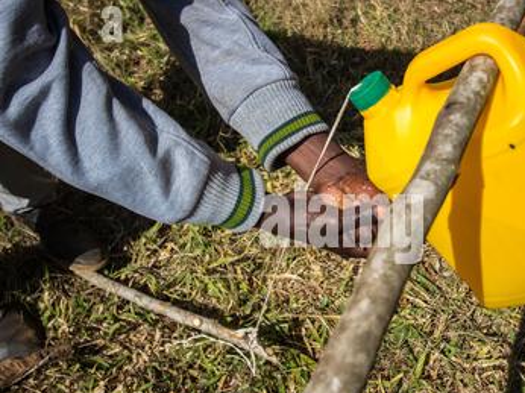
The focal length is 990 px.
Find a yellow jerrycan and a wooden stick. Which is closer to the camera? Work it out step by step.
Yellow jerrycan: pixel (518, 175), depth: about 96.5 cm
Wooden stick: pixel (179, 314), depth: about 123.1 cm
Compare the depths: 96.5 < 123.1
Answer: yellow jerrycan
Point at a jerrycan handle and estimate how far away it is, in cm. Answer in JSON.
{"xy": [469, 49], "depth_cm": 94.8}
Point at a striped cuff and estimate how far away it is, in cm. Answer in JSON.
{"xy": [276, 120], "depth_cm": 115.6}
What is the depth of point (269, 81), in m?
1.16
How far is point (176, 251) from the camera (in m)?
1.32
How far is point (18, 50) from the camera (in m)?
0.96
